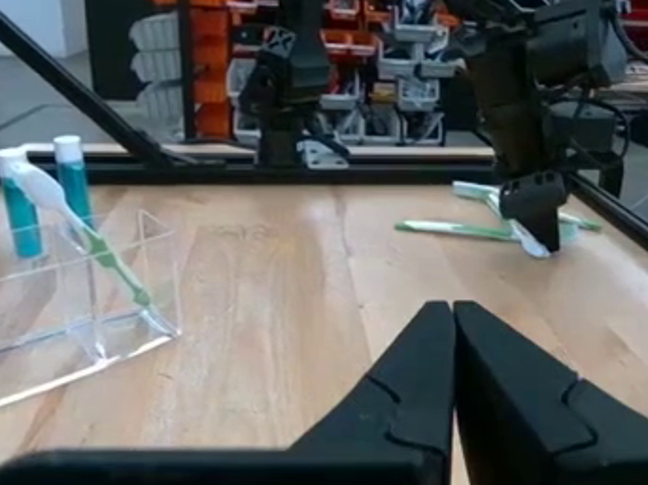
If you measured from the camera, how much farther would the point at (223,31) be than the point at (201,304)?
Approximately 219.2 centimeters
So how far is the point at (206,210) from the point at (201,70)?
Approximately 230.7 centimeters
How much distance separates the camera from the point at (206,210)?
Approximately 66.6 centimeters
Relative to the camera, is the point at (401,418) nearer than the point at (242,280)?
Yes
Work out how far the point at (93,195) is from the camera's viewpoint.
Approximately 70.7 centimeters
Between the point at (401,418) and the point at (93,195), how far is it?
Approximately 69.9 centimeters
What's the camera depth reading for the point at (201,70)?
Approximately 280.5 centimeters
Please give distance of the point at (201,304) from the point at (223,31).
Approximately 242.2 centimeters
